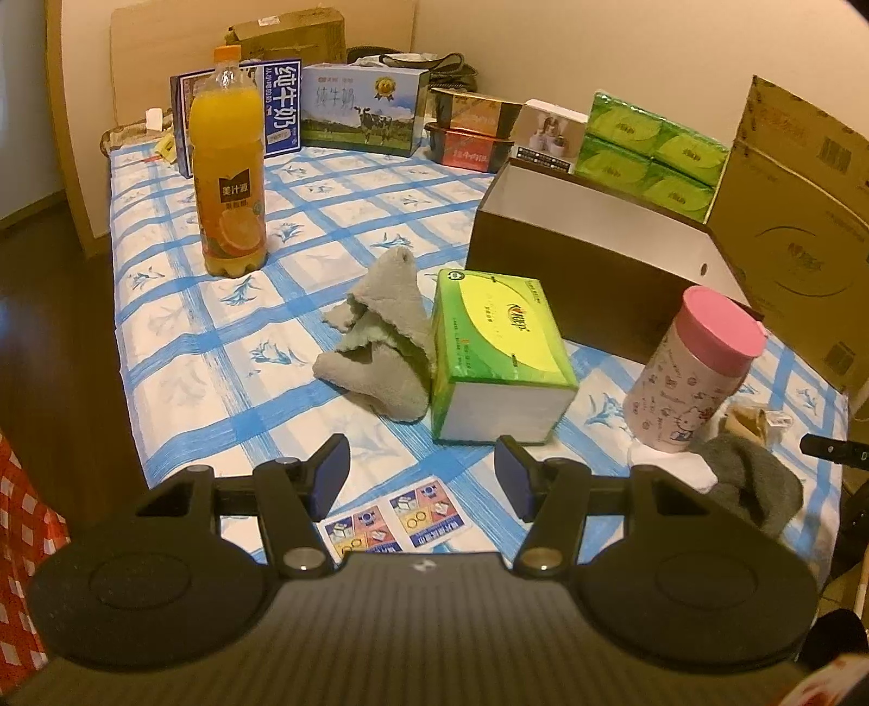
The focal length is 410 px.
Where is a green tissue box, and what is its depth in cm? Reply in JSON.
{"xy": [617, 168], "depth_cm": 62.2}
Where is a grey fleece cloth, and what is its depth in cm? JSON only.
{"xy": [381, 359], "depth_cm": 31.5}
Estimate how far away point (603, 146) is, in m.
0.616
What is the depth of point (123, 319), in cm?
38.0
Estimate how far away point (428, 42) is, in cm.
149.5
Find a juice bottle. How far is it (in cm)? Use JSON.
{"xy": [227, 103], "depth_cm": 33.5}
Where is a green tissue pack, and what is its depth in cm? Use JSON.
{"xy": [505, 376], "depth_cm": 27.1}
